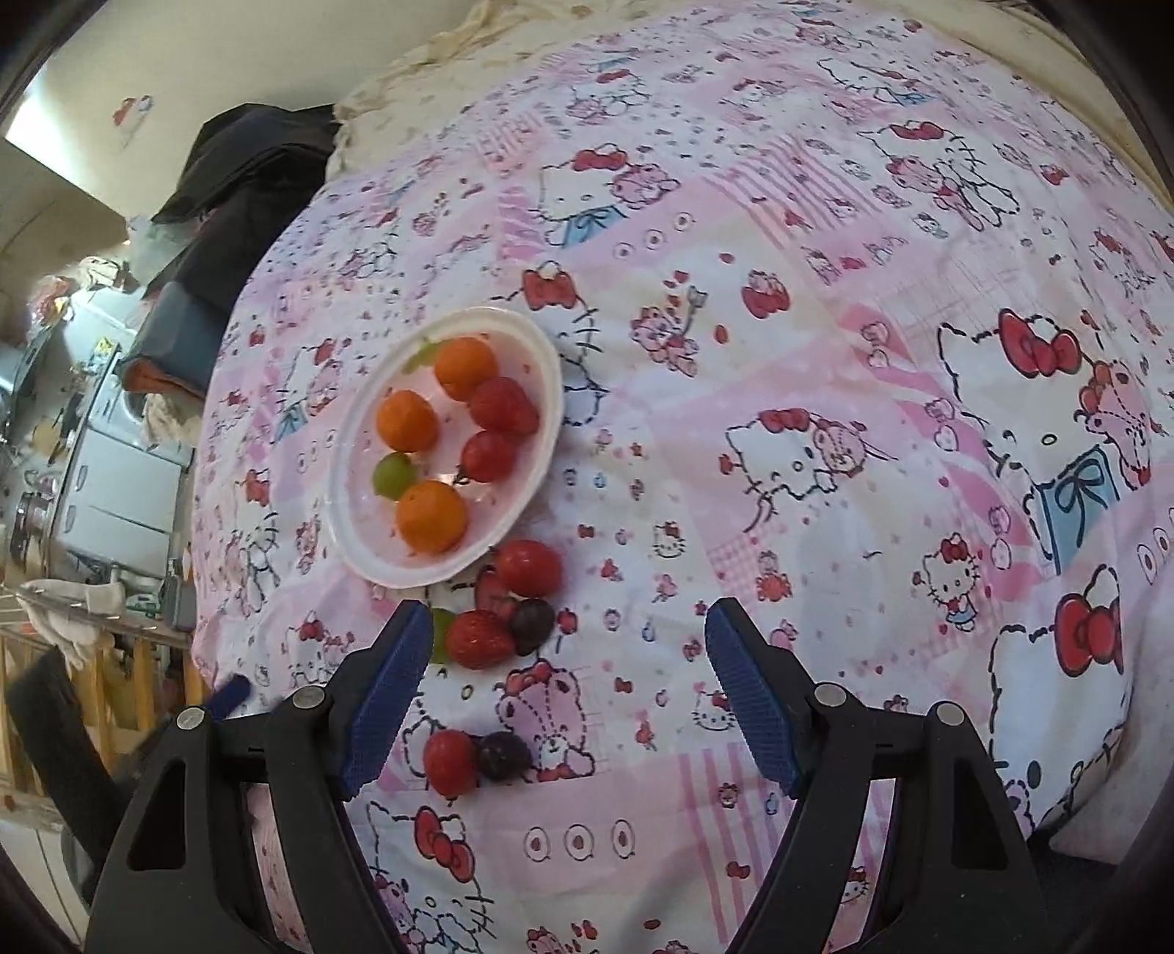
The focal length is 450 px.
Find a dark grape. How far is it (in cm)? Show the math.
Location: (532, 624)
Endpoints: (513, 641), (550, 604)
Span in the image = sqrt((550 - 513)^2 + (641 - 604)^2) = 52 px
Physical span ≈ 2.6 cm
Distance = focal length * physical span / span in the image = 450 * 2.6 / 52 = 22.5 cm
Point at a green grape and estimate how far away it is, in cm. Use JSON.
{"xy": [393, 475], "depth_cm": 28.8}
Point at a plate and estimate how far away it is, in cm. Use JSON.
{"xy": [360, 518], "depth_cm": 30.2}
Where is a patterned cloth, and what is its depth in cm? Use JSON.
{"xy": [845, 293], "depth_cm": 18.6}
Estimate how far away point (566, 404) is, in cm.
26.0
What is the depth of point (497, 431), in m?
0.265
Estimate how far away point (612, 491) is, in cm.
22.8
